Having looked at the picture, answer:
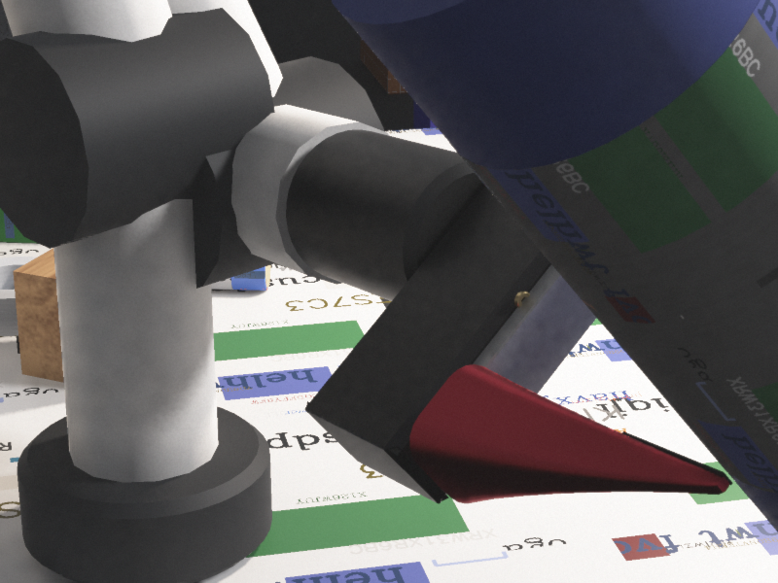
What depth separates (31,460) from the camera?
668 mm

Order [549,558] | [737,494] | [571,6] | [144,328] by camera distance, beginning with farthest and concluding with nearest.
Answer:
[737,494]
[549,558]
[144,328]
[571,6]

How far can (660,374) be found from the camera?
0.394 m

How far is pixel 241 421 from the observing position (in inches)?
27.44

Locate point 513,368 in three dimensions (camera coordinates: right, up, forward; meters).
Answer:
(0.033, -0.021, 0.494)

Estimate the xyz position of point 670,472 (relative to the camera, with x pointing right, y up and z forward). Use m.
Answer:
(0.066, -0.043, 0.432)

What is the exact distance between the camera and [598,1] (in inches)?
12.65

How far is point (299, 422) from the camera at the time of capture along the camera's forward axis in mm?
775

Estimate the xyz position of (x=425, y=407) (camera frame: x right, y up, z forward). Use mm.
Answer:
(9, -30, 480)

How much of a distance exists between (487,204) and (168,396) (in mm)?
165

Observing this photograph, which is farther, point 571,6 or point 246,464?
point 246,464

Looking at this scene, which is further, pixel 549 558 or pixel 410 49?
pixel 549 558

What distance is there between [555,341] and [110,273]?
18.6 cm

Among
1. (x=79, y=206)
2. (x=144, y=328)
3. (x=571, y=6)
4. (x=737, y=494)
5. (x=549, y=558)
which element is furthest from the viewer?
(x=737, y=494)

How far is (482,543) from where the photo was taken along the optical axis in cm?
68.1

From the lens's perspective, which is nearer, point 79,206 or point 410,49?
point 410,49

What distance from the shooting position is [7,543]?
68.2 centimetres

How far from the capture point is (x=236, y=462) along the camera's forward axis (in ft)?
2.185

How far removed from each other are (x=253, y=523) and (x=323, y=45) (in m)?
4.007

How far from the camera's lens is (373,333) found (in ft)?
1.721

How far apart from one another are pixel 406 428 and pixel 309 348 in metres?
0.360

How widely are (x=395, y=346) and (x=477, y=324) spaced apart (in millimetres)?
28

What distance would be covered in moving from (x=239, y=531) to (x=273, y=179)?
0.138 m
